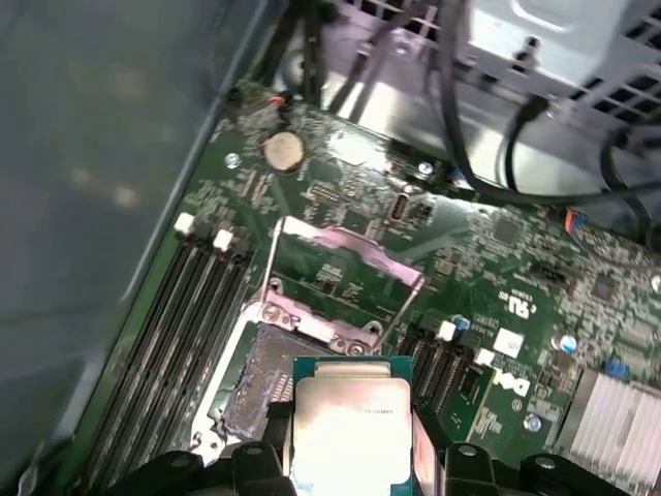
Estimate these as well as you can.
How far does pixel (452, 314) lie from the point of view of this shot? Reply in plain English. -> Looking through the camera, pixel (452, 314) is about 211 millimetres away.
Tell me how far into the scene pixel (201, 419) sits, measured from the camera. Reply in plain English. -> The distance from the camera to pixel (201, 419) is 204 millimetres.
How far away from the viewer does pixel (59, 280) sit? Reply in plain English. -> Relative to the camera, pixel (59, 280) sits at a depth of 148 millimetres.
